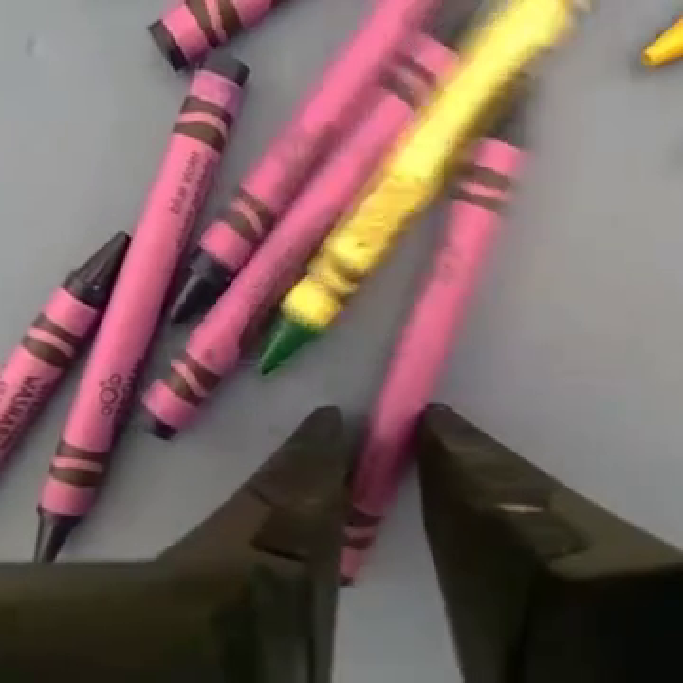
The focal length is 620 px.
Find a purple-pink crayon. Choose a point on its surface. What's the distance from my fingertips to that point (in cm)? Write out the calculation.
Where the fingertips would meet: pixel (379, 444), depth ≈ 10.9 cm
Purple-pink crayon: pixel (484, 177), depth ≈ 10.2 cm
Ahead = object depth - fingertip depth = 10.2 - 10.9 = -0.7 cm
Right of the fingertips ≈ 1.7 cm
Down from the fingertips ≈ -4.5 cm
Distance = sqrt(ahead^2 + right^2 + down^2) = sqrt((-0.7)^2 + 1.7^2 + (-4.5)^2) = 4.9 cm
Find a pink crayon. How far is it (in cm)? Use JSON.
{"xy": [97, 418], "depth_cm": 10.1}
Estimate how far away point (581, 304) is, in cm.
10.9
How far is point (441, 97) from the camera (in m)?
0.099
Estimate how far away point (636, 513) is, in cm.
11.1
